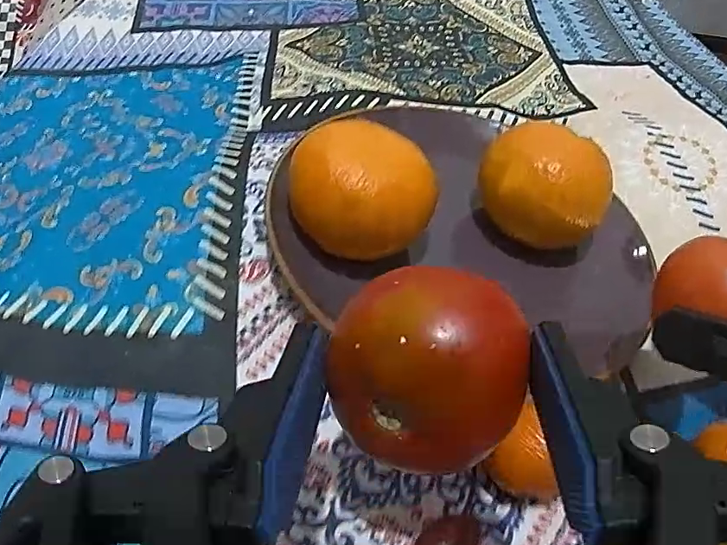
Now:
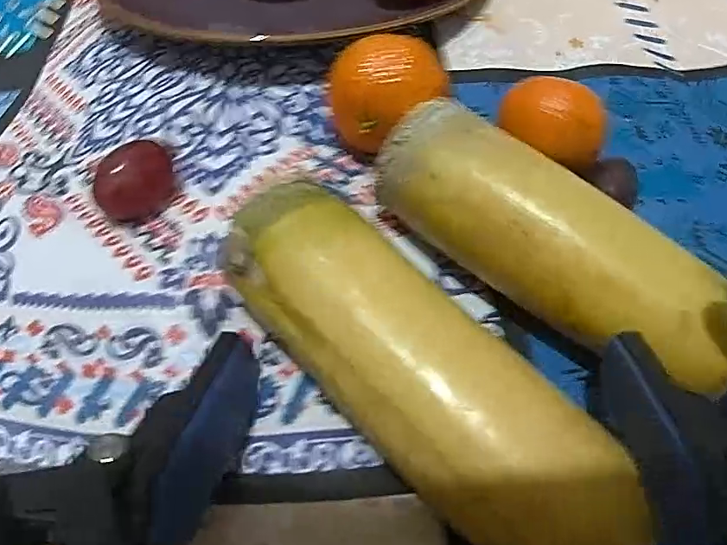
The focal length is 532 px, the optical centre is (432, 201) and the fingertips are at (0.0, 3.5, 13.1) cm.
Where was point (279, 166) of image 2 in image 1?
[549, 515]
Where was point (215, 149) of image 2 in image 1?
[488, 502]
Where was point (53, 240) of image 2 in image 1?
out of view
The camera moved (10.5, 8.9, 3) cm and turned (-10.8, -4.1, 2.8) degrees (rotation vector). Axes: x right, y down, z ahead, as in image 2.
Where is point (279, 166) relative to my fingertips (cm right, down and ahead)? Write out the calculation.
In image 1: (549, 515)
Lens distortion: too large to triangulate
Estimated depth ≈ 15.2 cm
Right of the camera = (x - centre x) × depth / focal length = (279 - 432) × 15.2 / 532 = -4.4 cm
Down from the camera = (y - centre y) × depth / focal length = (166 - 201) × 15.2 / 532 = -1.0 cm
From the fingertips = (right, down, depth) - fingertips = (-4.4, -1.0, 15.2) - (0.0, 3.5, 13.1) = (-4.4, -4.5, 2.1) cm
Would the fingertips close on that exact spot? no
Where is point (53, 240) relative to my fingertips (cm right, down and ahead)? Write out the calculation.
In image 1: out of view, so can't triangulate
Estimated depth ≈ 12.1 cm
Right of the camera ≈ -10.6 cm
Down from the camera ≈ 1.1 cm
From the fingertips = (right, down, depth) - fingertips = (-10.6, 1.1, 12.1) - (0.0, 3.5, 13.1) = (-10.6, -2.4, -1.0) cm
Would the fingertips close on that exact spot? no
